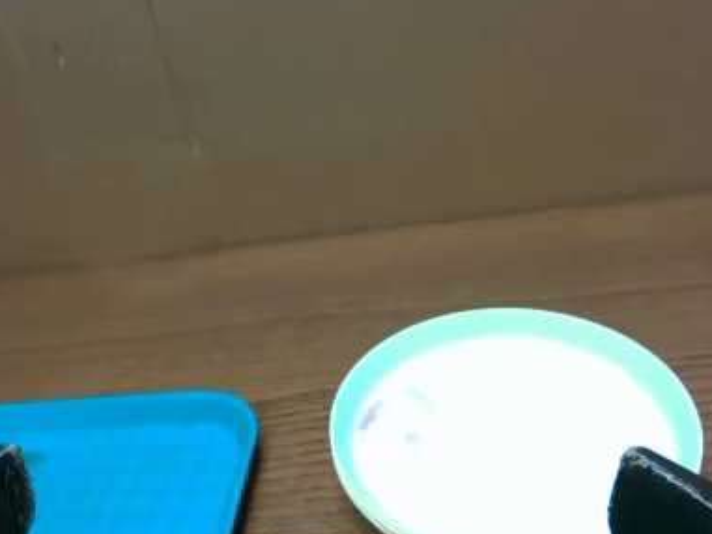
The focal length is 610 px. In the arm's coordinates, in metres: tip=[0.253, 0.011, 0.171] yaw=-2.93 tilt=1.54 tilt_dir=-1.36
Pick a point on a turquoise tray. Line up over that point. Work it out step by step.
Turquoise tray: pixel (139, 460)
Where the gripper would land: below the image
Error right in the image ≈ -0.142 m
Error up in the image ≈ 0.209 m
Image right, in the arm's axes = (cos(yaw), sin(yaw)) = (cos(-2.93), sin(-2.93)) = (-0.978, -0.210)
Image up, in the arm's axes = (-sin(yaw), cos(yaw)) = (0.210, -0.978)
Move = error right * image right + error up * image up = -0.142 * (-0.978, -0.210) + 0.209 * (0.210, -0.978) = (0.183, -0.175) m
Goal = tip + move = (0.253, 0.011) + (0.183, -0.175) = (0.436, -0.164) m
Distance to move = sqrt(0.183^2 + (-0.175)^2) = 0.253 m
Lined up before the move (within 0.02 m)? 0.253 >= 0.02, so no
